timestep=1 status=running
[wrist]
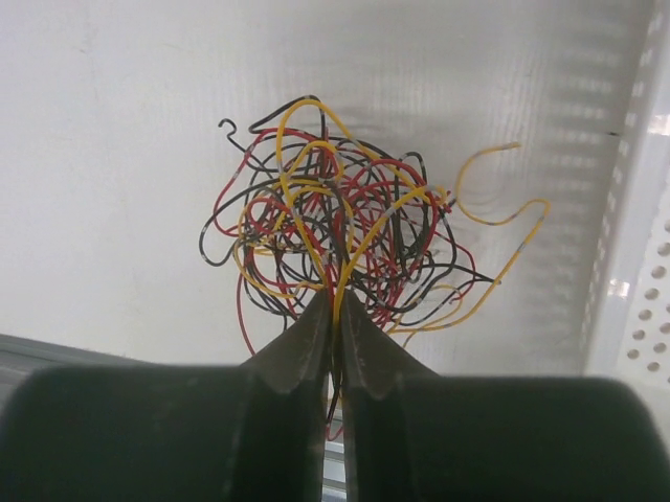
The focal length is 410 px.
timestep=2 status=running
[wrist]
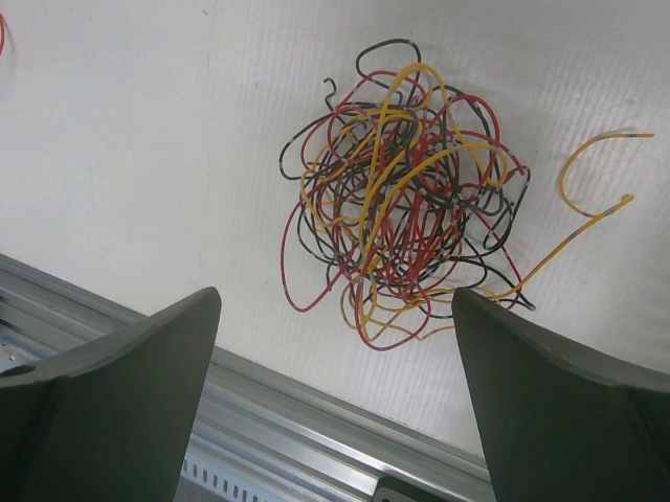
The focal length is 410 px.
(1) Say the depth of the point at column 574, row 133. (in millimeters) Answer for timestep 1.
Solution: 191mm
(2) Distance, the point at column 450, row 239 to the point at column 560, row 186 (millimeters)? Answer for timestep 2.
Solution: 58mm
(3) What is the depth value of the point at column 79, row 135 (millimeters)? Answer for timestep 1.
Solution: 266mm
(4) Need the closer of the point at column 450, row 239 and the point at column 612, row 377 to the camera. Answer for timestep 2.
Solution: the point at column 612, row 377
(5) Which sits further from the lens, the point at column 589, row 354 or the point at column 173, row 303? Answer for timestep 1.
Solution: the point at column 173, row 303
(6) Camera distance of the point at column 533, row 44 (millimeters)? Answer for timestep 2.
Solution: 182mm
